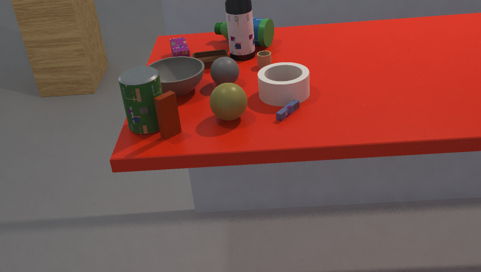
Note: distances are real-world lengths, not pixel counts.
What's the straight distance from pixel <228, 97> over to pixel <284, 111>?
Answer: 11.1 cm
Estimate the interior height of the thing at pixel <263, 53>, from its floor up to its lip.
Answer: 2.3 cm
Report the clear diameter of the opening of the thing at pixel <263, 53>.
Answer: 2.6 cm
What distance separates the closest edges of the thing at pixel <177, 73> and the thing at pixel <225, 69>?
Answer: 1.3 cm
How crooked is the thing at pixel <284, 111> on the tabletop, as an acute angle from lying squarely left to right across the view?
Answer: 52 degrees
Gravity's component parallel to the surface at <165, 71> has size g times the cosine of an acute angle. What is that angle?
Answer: 34 degrees
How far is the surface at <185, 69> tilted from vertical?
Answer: 35 degrees
